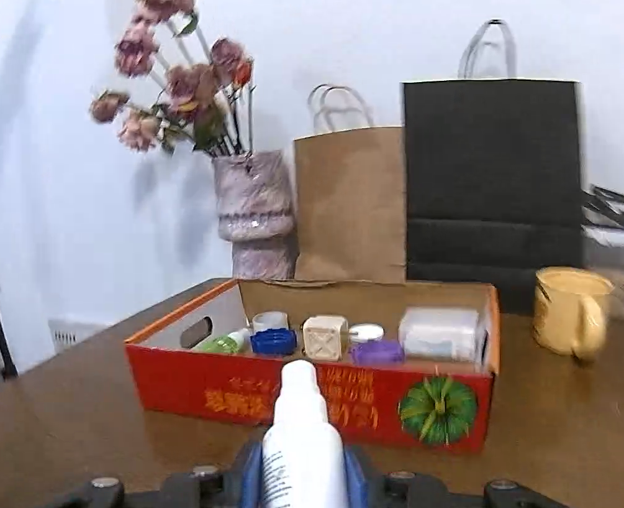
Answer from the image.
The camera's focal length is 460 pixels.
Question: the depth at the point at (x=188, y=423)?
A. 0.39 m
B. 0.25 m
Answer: A

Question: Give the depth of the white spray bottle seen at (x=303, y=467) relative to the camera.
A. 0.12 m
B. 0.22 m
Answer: A

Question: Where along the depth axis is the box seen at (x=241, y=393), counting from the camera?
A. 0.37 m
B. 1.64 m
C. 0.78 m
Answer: A

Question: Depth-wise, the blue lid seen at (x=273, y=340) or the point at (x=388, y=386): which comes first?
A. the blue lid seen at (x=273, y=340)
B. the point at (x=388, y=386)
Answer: B

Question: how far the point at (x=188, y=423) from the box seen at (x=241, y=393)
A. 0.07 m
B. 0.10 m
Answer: A

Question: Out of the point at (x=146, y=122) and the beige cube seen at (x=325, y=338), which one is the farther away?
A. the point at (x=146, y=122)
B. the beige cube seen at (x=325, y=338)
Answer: A

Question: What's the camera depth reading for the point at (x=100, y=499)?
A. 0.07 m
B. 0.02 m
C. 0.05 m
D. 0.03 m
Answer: A

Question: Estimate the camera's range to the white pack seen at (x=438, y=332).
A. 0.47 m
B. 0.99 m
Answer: A

